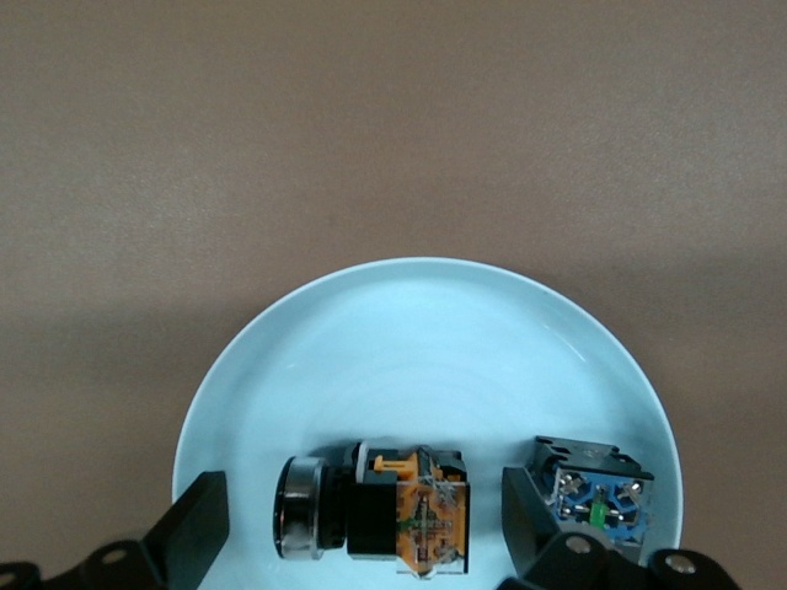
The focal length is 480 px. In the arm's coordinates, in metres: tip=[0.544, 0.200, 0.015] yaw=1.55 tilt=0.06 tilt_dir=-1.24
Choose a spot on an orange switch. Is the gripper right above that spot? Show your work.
Orange switch: at (390, 505)
Spot straight below the gripper: (367, 480)
Offset right in the picture: about 0.009 m
Offset up in the picture: about -0.006 m
Picture right, in the arm's axes = (cos(yaw), sin(yaw)) = (cos(1.55), sin(1.55)) = (0.021, 1.000)
Picture up, in the arm's axes = (-sin(yaw), cos(yaw)) = (-1.000, 0.021)
Move = offset right * picture right + offset up * picture up = 0.009 * (0.021, 1.000) + (-0.006) * (-1.000, 0.021) = (0.006, 0.009) m
Target = tip + move = (0.544, 0.200) + (0.006, 0.009) = (0.550, 0.209) m
Length of the move = sqrt(0.006^2 + 0.009^2) = 0.011 m
Lined up (within 0.02 m)? 0.011 < 0.02, so yes
